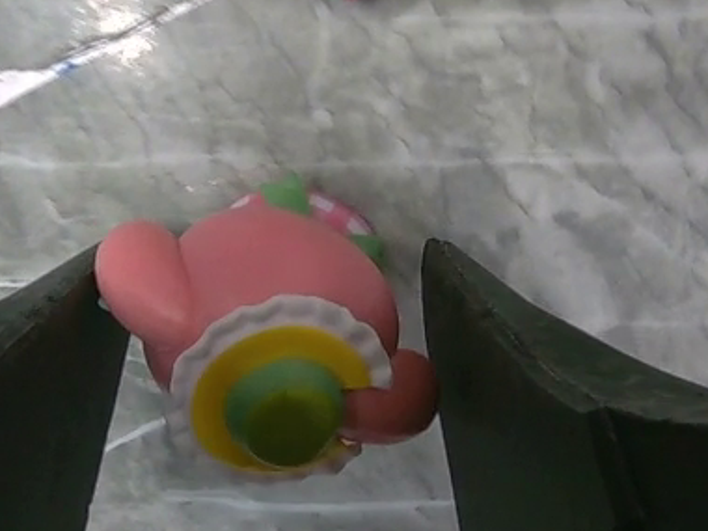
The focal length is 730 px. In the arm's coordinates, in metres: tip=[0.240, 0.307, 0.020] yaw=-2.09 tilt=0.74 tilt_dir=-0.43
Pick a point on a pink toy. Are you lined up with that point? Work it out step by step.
Pink toy: pixel (259, 319)
Spot straight below the gripper: (275, 256)
Gap right in the image ≈ 0.003 m
Gap up in the image ≈ 0.003 m
Image right, in the arm's axes = (cos(yaw), sin(yaw)) = (cos(-2.09), sin(-2.09)) = (-0.496, -0.868)
Image up, in the arm's axes = (-sin(yaw), cos(yaw)) = (0.868, -0.496)
Move = gap right × image right + gap up × image up = 0.003 × (-0.496, -0.868) + 0.003 × (0.868, -0.496) = (0.001, -0.004) m
Goal = tip + move = (0.240, 0.307) + (0.001, -0.004) = (0.241, 0.303) m
Length of the move = √(0.001² + (-0.004)²) = 0.004 m
Lined up (within 0.02 m)? 0.004 < 0.02, so yes
